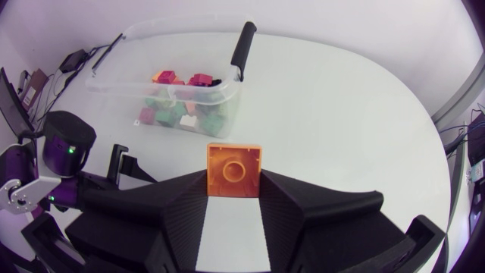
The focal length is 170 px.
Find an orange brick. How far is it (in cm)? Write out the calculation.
Position in the image: (233, 168)
Edges: (207, 170), (260, 171)
Size in pixels = √((260 - 207)² + (171 - 170)²) = 53 px
Physical size ≈ 3.2 cm
Distance from the camera = focal length · physical size / size in pixels = 170 · 3.2 / 53 = 10.3 cm
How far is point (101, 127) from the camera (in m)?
0.383
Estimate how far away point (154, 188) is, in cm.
6.3
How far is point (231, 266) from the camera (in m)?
0.227
